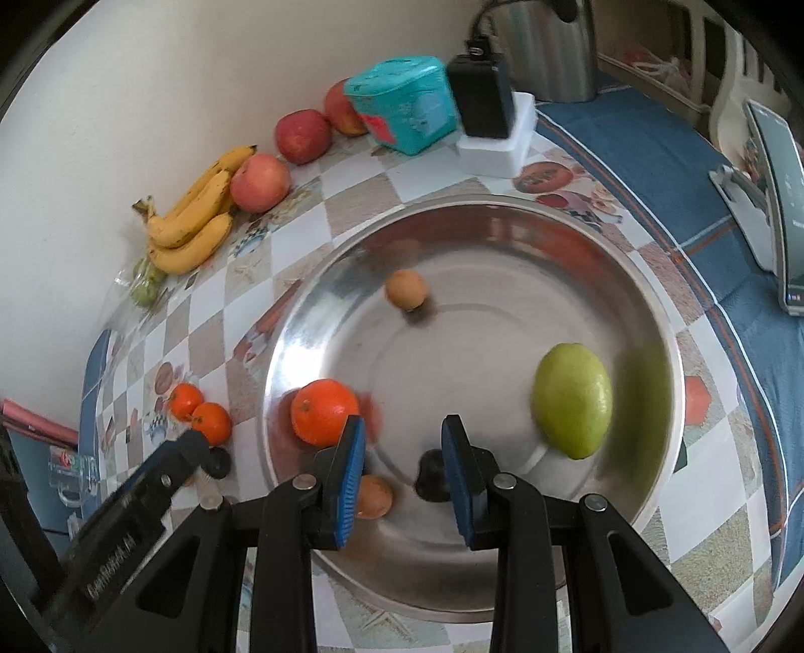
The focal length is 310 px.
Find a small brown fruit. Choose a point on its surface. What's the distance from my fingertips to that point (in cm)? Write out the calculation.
Where the fingertips would meet: pixel (402, 430), depth: about 12.9 cm
Small brown fruit: pixel (406, 295), depth: about 18.0 cm
Forward = object depth - fingertip depth = 18.0 - 12.9 = 5.1 cm
Right of the fingertips: about 0.2 cm
Down from the fingertips: about -6.6 cm
Total distance = sqrt(forward^2 + right^2 + down^2) = sqrt(5.1^2 + 0.2^2 + (-6.6)^2) = 8.3 cm
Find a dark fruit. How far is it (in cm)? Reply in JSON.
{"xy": [433, 475], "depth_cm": 13.6}
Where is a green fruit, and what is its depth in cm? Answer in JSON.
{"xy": [573, 400], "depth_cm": 11.3}
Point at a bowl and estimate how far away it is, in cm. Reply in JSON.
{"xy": [654, 322], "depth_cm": 11.1}
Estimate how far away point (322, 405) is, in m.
0.159
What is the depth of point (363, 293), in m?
0.205
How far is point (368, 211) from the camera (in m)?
0.245
